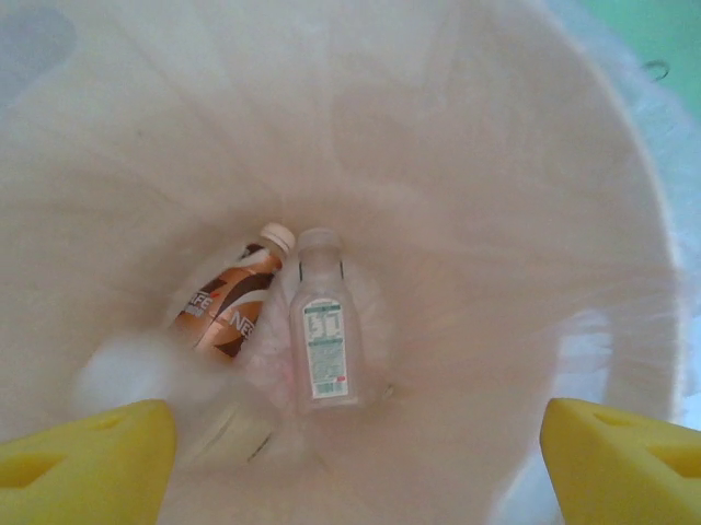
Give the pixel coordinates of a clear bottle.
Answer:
(325, 342)

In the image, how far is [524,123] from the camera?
0.587 feet

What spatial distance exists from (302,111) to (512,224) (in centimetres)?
13.8

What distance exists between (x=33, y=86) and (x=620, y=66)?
0.738 feet

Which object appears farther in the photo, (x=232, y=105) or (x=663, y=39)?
(x=663, y=39)

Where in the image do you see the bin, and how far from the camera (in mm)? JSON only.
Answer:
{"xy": [493, 164], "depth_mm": 205}

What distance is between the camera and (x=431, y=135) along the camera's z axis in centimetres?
22.9

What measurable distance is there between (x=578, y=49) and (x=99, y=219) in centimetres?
24.6

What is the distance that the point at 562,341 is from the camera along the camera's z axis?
6.61 inches

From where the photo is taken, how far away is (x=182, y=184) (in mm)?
285

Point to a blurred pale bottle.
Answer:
[181, 399]

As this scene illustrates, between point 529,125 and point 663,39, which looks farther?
point 663,39

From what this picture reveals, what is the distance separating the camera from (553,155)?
0.564 ft

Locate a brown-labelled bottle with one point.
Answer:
[232,312]

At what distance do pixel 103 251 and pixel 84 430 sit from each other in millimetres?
204

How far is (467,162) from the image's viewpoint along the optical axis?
0.22 m

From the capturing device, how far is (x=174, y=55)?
0.21m

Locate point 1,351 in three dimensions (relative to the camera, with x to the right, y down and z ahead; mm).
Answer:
(-150, 39, 183)

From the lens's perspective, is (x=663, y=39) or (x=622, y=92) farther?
(x=663, y=39)

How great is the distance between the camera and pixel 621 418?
0.257 feet

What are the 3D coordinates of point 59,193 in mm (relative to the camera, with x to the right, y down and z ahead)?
(-144, -34, 211)
